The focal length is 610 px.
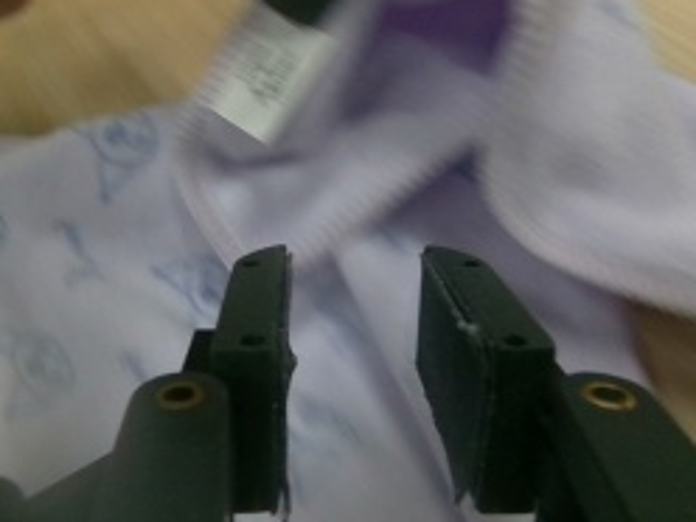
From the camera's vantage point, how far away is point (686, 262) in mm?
134

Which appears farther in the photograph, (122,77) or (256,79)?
(122,77)

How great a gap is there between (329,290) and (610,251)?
0.208 feet

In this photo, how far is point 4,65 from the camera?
0.256 metres

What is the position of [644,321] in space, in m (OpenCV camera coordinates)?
(0.078, 0.016, 0.167)

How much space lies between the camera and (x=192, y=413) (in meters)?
0.065

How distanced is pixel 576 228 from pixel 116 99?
0.592 feet

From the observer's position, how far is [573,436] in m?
0.066

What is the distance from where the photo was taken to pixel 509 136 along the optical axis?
140 millimetres

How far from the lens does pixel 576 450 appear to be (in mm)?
65

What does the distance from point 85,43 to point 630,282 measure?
238 mm

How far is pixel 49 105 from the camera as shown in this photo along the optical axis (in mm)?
236

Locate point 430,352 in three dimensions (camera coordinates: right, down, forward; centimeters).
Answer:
(1.2, 1.4, 9.3)

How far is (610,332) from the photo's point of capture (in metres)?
0.153

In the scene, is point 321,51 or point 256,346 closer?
point 256,346

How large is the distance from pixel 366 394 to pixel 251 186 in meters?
0.058

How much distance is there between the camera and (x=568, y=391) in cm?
7.1

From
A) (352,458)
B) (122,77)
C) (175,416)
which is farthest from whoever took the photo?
(122,77)

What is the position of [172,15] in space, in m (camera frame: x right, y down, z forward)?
(-0.078, -0.110, 0.266)

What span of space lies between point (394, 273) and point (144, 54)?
6.69 inches

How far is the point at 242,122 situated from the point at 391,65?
0.047 m

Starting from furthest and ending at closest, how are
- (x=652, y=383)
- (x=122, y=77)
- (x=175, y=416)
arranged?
1. (x=122, y=77)
2. (x=652, y=383)
3. (x=175, y=416)

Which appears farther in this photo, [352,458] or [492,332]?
[352,458]
